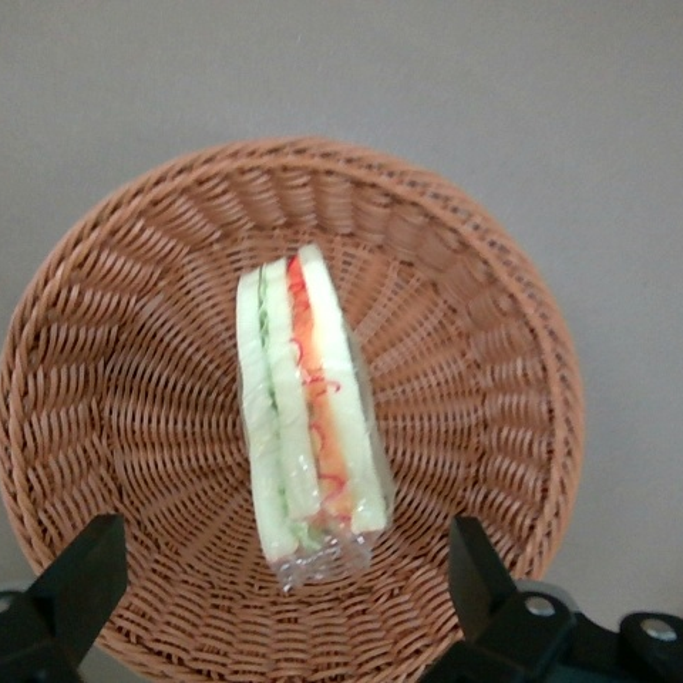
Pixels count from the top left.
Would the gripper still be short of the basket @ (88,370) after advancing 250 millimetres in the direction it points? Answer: no
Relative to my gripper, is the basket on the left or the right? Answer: left
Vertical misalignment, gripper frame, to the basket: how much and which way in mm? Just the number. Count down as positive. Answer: -17
